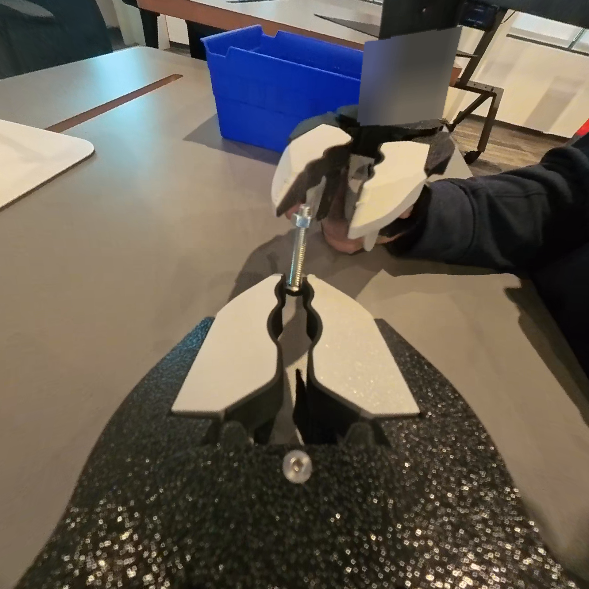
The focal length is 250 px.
Which of these is closer to the viewer: the white mat seen at (35, 159) or the silver nut seen at (302, 218)? Reply in plain English.
Answer: I'd say the silver nut.
Which sits closer to the camera, the blue plastic bin seen at (286, 82) or the grey table seen at (127, 255), in this frame? Reply in plain English.
Answer: The nearer one is the grey table.
Out of the spot at pixel (112, 16) and the spot at pixel (96, 163), which one is the farther away? Reply in plain English.
Answer: The spot at pixel (112, 16) sits farther back.
please estimate depth for the spot at pixel (15, 33)
Reply in plain English.
Answer: Depth: 23.7 inches.
whats closer to the camera the spot at pixel (90, 114) or the spot at pixel (180, 215)
Reply in plain English.
Answer: The spot at pixel (180, 215) is closer.
Give me the depth of the spot at pixel (193, 393). Reply in plain English.
Answer: It's 2.7 inches away.
